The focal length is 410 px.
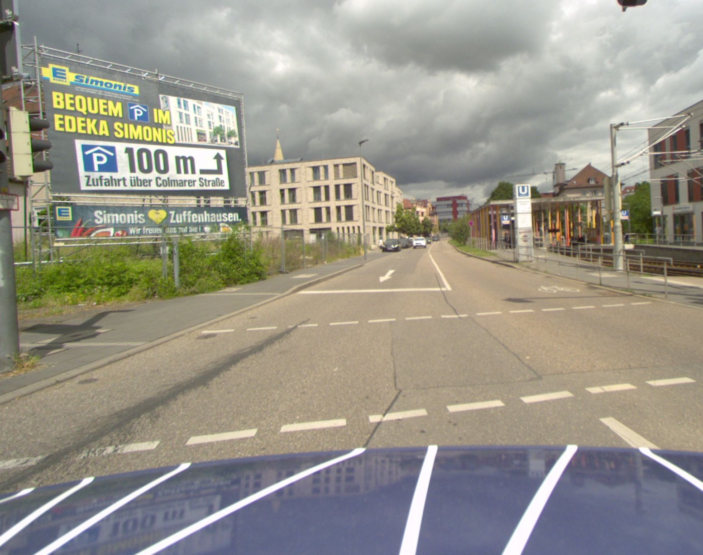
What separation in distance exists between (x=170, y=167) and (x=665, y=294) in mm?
16416

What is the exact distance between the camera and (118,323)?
9.81 meters

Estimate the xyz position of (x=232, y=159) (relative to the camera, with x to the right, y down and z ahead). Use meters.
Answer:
(-4.50, -4.74, 17.34)

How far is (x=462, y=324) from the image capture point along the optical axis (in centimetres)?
759

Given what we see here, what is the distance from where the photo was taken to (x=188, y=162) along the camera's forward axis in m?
16.3

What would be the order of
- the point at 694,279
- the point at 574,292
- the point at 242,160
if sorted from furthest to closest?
the point at 242,160
the point at 694,279
the point at 574,292

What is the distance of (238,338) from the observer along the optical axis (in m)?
7.87

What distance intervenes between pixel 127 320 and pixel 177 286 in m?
2.65

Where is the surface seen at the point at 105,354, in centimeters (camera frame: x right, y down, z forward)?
(-356, 111, 723)

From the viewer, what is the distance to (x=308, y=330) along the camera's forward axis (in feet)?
26.3

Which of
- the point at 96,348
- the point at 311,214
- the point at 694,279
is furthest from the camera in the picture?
the point at 311,214

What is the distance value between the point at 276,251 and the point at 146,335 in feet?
41.3

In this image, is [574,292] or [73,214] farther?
[73,214]

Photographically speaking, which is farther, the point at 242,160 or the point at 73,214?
the point at 242,160

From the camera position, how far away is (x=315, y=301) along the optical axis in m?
11.6

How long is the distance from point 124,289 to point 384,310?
7.31m

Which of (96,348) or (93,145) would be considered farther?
(93,145)

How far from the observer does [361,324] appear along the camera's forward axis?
827 centimetres

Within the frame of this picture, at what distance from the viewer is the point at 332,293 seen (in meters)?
13.0

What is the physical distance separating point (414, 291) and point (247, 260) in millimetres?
6215

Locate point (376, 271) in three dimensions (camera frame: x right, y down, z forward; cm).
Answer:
(137, -30, 1958)

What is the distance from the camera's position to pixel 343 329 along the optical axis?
7.86m

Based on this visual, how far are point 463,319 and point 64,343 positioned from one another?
6.93m
